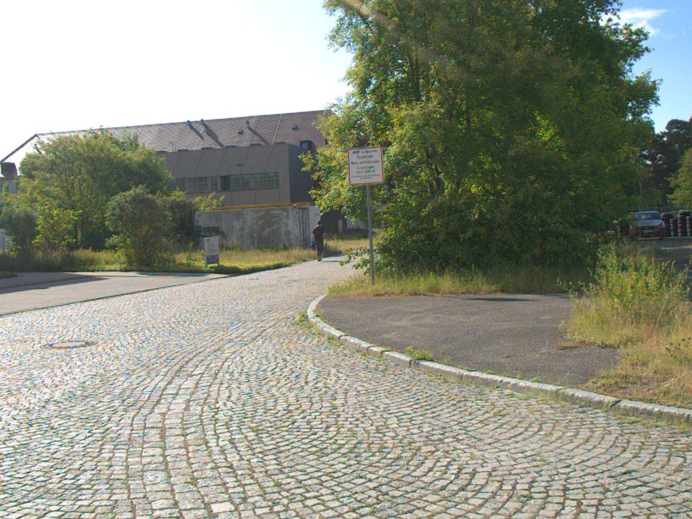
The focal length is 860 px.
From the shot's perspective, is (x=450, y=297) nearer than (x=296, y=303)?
Yes

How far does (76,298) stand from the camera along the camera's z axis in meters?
21.2

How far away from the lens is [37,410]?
7.74m

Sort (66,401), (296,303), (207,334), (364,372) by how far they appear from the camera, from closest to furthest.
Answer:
(66,401)
(364,372)
(207,334)
(296,303)

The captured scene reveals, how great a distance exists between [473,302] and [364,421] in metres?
8.32

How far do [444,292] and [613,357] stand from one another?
8.62 m

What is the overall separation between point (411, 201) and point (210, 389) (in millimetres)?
11553

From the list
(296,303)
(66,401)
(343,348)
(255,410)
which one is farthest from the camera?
(296,303)

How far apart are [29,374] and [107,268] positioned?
23847 mm

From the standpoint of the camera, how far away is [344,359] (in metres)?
9.95

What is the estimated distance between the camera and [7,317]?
17323 mm

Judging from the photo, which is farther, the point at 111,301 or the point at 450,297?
the point at 111,301

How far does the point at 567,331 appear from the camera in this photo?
10.7 meters

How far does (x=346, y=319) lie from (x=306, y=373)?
4.12m

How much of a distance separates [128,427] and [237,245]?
132 ft

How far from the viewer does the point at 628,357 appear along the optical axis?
8.03 m

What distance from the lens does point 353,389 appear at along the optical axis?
8291 millimetres

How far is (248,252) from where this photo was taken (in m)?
38.9

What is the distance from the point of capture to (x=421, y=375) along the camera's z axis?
348 inches

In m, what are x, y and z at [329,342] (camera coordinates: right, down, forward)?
(-0.22, 1.05, 11.57)

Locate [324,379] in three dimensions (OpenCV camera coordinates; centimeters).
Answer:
(-22, 116, 882)

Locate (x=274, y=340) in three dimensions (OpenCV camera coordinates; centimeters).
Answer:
(-100, 108, 1214)

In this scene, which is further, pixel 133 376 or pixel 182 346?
pixel 182 346
